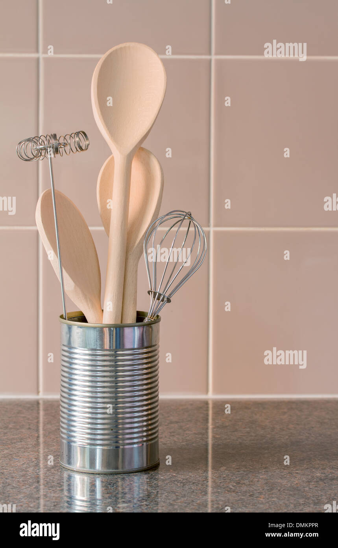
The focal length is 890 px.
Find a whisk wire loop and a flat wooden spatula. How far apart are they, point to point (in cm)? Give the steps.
Whisk wire loop: pixel (186, 260), depth ≈ 68.5 cm
Flat wooden spatula: pixel (72, 252), depth ≈ 65.6 cm
Difference across the image ≈ 8.4 cm
Depth difference = 68.5 - 65.6 = 2.9 cm
Total distance = √(difference across the image² + depth difference²) = √(8.4² + 2.9²) = 8.9 cm
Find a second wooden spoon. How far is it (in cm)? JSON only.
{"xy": [137, 216], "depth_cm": 66.6}
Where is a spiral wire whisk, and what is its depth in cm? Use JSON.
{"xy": [50, 150], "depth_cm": 65.2}
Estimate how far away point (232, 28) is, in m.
0.845
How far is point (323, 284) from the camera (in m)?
0.866
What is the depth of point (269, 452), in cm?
71.2
